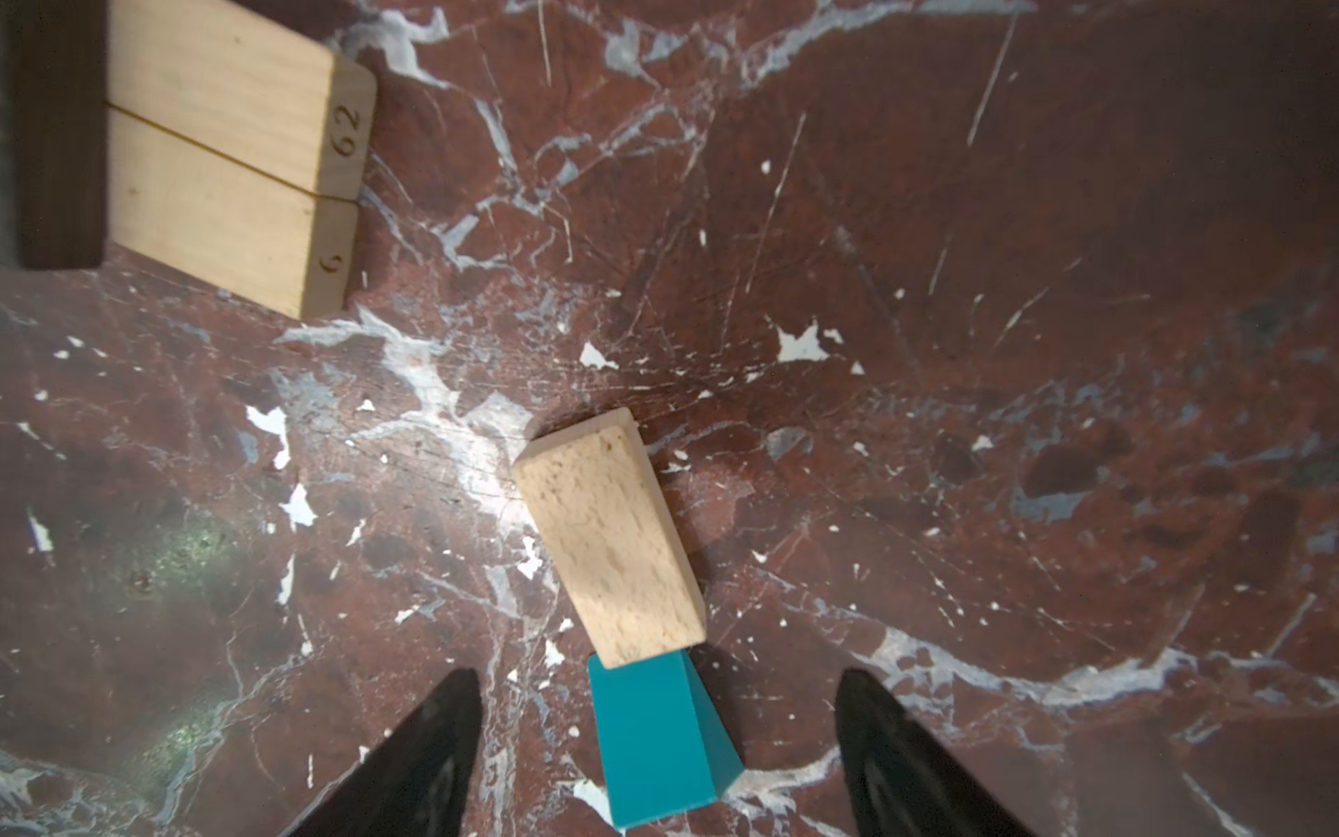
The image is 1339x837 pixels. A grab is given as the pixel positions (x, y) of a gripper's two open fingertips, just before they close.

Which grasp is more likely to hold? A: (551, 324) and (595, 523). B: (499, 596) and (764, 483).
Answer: B

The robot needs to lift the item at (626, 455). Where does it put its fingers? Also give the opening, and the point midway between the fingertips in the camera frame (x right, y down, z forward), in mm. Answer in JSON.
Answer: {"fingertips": [[530, 560], [713, 499]], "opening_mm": 53, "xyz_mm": [-9, 27, 126]}

